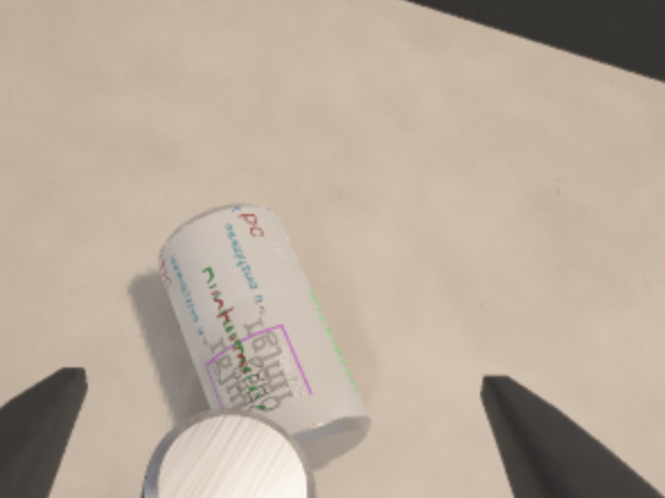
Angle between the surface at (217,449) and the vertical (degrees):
90 degrees
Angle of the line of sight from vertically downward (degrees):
37 degrees
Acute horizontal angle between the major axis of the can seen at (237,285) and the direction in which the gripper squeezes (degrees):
67 degrees
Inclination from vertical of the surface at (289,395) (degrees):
75 degrees
